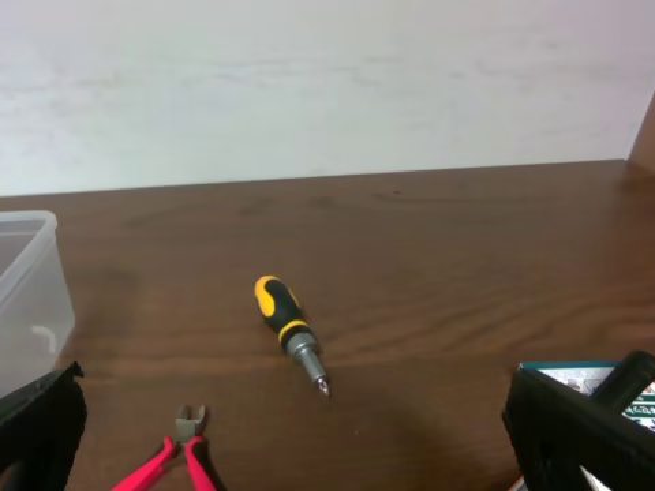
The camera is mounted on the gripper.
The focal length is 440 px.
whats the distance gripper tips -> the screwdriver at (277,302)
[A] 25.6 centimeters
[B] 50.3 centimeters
[A]
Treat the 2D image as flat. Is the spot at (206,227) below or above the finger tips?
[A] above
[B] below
[A]
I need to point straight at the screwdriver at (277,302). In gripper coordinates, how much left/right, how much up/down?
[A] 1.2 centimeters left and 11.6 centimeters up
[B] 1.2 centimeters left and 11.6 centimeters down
[B]
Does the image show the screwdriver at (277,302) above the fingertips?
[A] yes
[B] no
[A]
